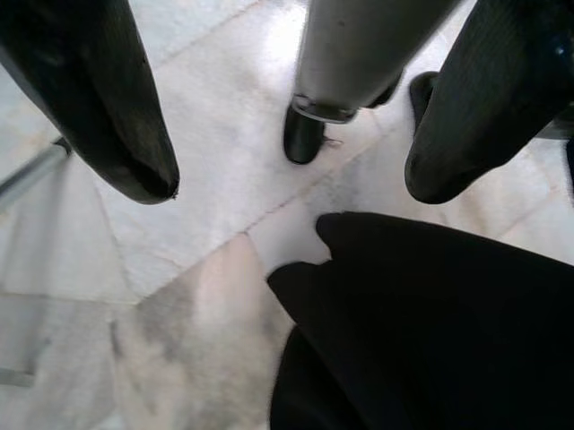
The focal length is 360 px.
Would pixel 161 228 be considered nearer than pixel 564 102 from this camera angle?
No

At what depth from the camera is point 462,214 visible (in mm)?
616

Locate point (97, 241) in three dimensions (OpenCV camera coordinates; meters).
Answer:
(-0.327, 0.035, 0.605)

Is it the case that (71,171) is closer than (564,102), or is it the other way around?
(564,102)

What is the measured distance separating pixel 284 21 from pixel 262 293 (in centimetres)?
46.8

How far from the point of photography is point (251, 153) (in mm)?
606

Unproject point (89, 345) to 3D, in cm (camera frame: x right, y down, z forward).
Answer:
(-34.4, 21.6, 60.8)

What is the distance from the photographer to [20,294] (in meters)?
0.602

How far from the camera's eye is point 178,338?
613 mm

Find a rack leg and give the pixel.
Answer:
(358, 53)

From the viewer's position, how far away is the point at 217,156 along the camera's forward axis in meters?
0.605

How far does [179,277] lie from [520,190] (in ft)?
2.024

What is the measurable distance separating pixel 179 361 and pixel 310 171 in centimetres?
40.1

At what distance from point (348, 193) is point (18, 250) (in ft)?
1.888

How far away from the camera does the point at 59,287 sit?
0.604m

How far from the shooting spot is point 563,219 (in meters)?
0.621

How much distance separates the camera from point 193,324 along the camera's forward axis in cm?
61.3
